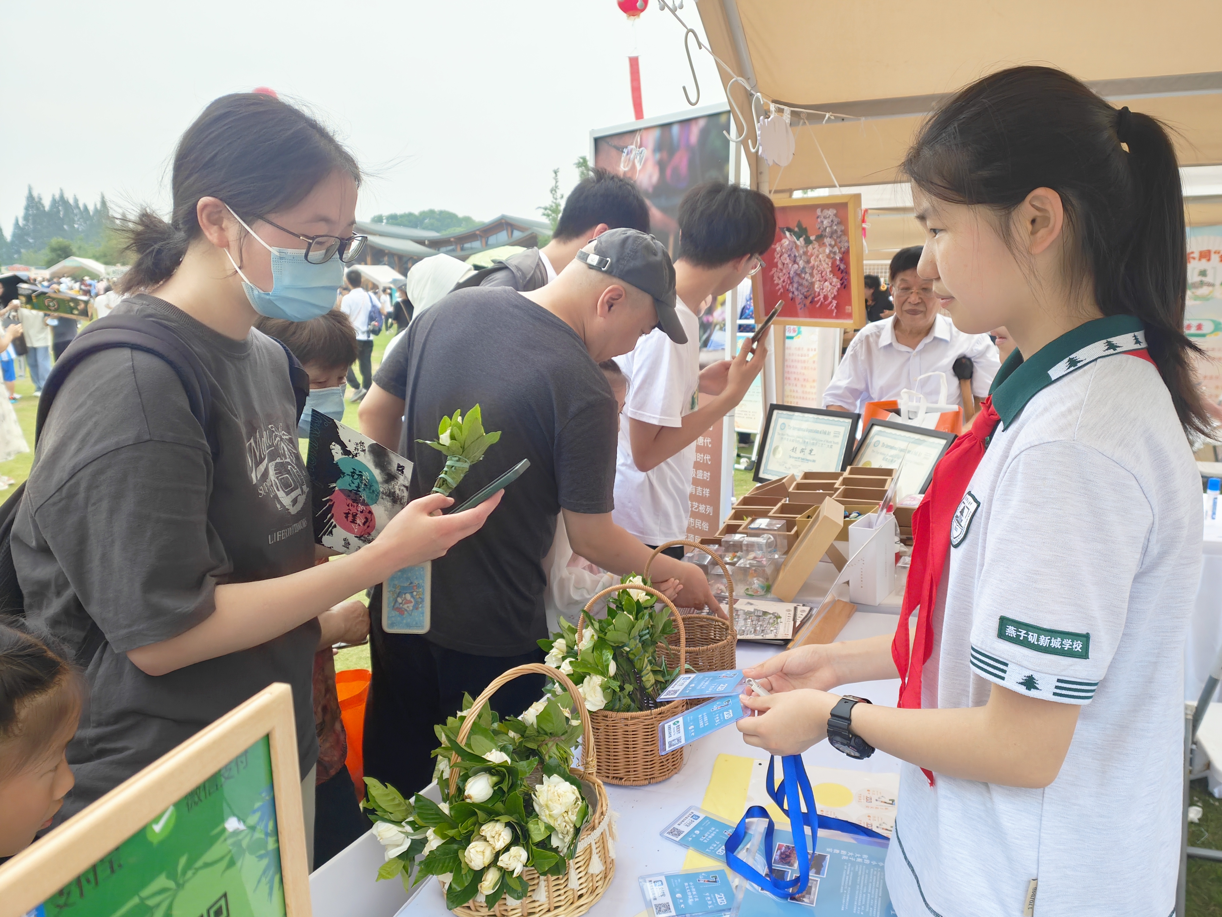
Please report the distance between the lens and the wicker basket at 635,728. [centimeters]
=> 110.5 centimeters
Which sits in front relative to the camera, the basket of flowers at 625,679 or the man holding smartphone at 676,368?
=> the basket of flowers
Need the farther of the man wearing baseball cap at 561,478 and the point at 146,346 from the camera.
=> the man wearing baseball cap at 561,478
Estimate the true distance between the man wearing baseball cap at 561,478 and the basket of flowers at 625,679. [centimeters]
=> 34.0 centimeters
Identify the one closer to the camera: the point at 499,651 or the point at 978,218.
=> the point at 978,218
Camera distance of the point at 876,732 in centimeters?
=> 81.5 centimeters
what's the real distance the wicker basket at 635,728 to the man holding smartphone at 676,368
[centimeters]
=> 89.8 centimeters
